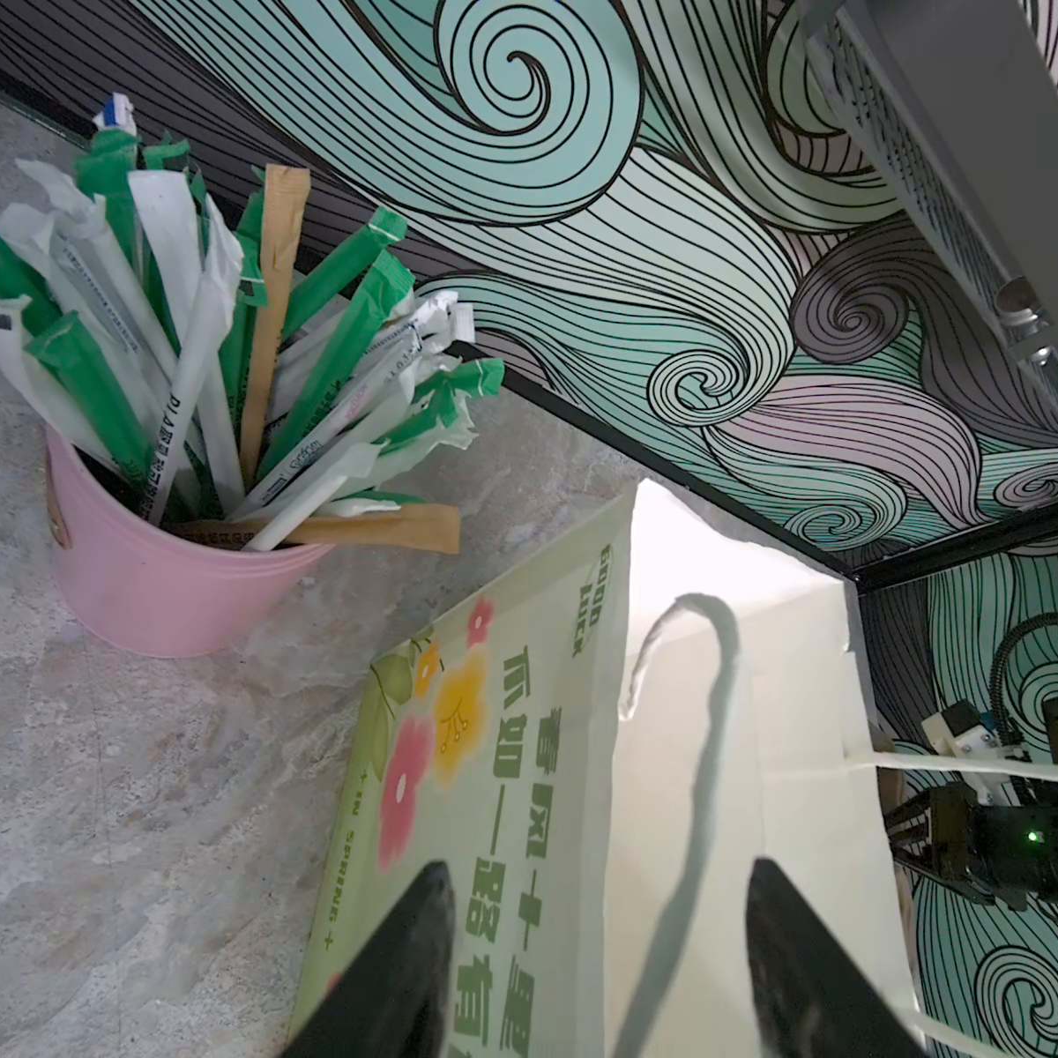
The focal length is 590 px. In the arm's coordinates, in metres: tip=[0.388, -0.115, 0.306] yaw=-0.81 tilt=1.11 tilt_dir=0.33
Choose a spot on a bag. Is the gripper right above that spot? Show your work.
Bag: at (503, 780)
Where the gripper would land: (224, 875)
Gap right in the picture: about 0.041 m
Gap up in the picture: about 0.026 m
Picture right, in the arm's axes = (cos(yaw), sin(yaw)) = (cos(-0.81), sin(-0.81)) = (0.689, -0.724)
Picture up, in the arm's axes = (-sin(yaw), cos(yaw)) = (0.724, 0.689)
Move = gap right * picture right + gap up * picture up = 0.041 * (0.689, -0.724) + 0.026 * (0.724, 0.689) = (0.047, -0.012) m
New position = tip + move = (0.388, -0.115) + (0.047, -0.012) = (0.435, -0.127) m
Distance to move = sqrt(0.047^2 + (-0.012)^2) = 0.049 m
Lined up (within 0.02 m)? 0.049 >= 0.02, so no
